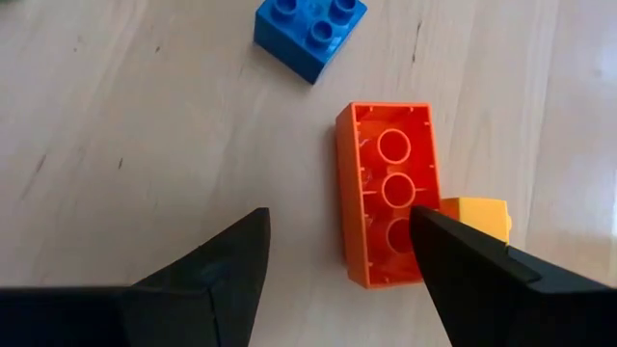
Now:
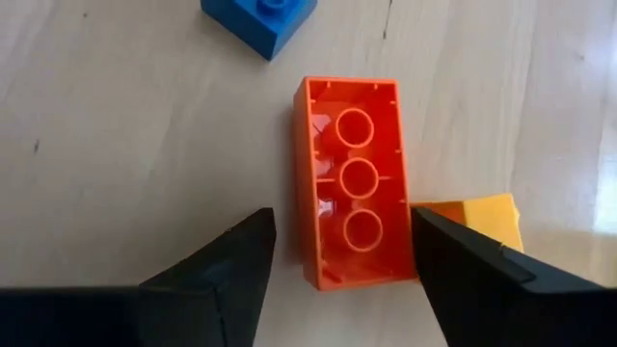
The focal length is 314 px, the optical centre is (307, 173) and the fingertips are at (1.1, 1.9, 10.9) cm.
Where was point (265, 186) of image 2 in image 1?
[312, 197]
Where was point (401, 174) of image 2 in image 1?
[435, 187]
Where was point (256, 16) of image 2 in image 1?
[306, 48]
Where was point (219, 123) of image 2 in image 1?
[270, 142]
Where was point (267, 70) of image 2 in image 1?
[311, 94]
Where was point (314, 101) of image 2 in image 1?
[359, 124]
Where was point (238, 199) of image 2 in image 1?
[289, 207]
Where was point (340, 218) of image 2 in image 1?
[383, 225]
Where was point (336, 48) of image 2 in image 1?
[371, 71]
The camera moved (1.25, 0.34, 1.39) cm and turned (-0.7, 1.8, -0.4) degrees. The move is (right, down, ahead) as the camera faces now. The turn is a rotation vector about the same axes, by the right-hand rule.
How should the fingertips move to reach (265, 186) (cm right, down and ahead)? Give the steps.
Match in image 1: (312, 197)
Lens distortion: small
Without the rotation = (312, 197) rotated by (0.7, -1.8, 0.4) degrees = (302, 193)
Disparity in x = 302 - 265 = 37 px
Pixels from centre = 302 - 307 = -5 px
Depth = (focal length · move right - pixels from centre · move ahead) / disparity = (314 · 1.25 - (-5) · 1.39) / 37 = (392.5 - (-6.95)) / 37 = 399.45 / 37 = 10.8 cm
Right of the camera = (x - centre x) · depth / focal length = (265 - 307) · 10.8 / 314 = -1.4 cm
Down from the camera = (y - centre y) · depth / focal length = (186 - 173) · 10.8 / 314 = 0.4 cm
From the fingertips = (right, down, depth) - fingertips = (-1.4, 0.4, 10.8) - (1.1, 1.9, 10.9) = (-2.5, -1.5, -0.1) cm
Is that point where the fingertips would close? maybe
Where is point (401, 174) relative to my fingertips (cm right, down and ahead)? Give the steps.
Match in image 1: (435, 187)
Lens distortion: small
Without the rotation = (435, 187) rotated by (0.7, -1.8, 0.4) degrees = (423, 184)
Disparity in x = 423 - 401 = 22 px
Pixels from centre = 423 - 307 = 116 px
Depth = (focal length · move right - pixels from centre · move ahead) / disparity = (314 · 1.25 - 116 · 1.39) / 22 = (392.5 - 161.24) / 22 = 231.26 / 22 = 10.5 cm
Right of the camera = (x - centre x) · depth / focal length = (401 - 307) · 10.5 / 314 = 3.1 cm
Down from the camera = (y - centre y) · depth / focal length = (174 - 173) · 10.5 / 314 = 0.0 cm
From the fingertips = (right, down, depth) - fingertips = (3.1, 0.0, 10.5) - (1.1, 1.9, 10.9) = (2.0, -1.9, -0.4) cm
Is that point where the fingertips would close? no
